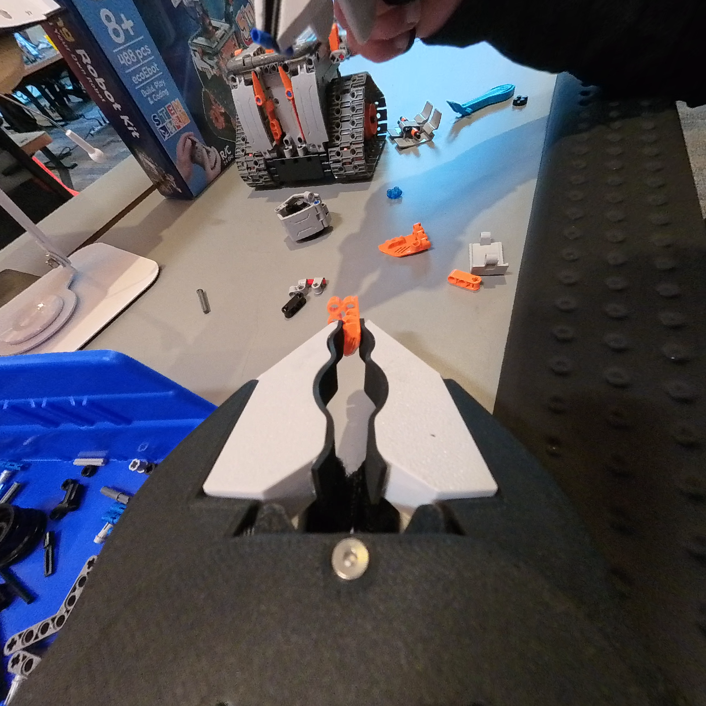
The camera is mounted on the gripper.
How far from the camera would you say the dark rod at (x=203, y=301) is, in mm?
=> Looks like 267 mm.
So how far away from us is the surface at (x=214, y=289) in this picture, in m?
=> The depth is 0.282 m.
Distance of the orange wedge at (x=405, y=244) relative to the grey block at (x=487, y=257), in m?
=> Straight line: 0.076 m.
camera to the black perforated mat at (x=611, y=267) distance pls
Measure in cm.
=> About 18.1 cm from the camera.
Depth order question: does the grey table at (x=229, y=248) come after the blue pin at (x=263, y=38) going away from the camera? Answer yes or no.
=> Yes
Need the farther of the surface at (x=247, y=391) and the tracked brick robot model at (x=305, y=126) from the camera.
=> The tracked brick robot model at (x=305, y=126), I'd say.
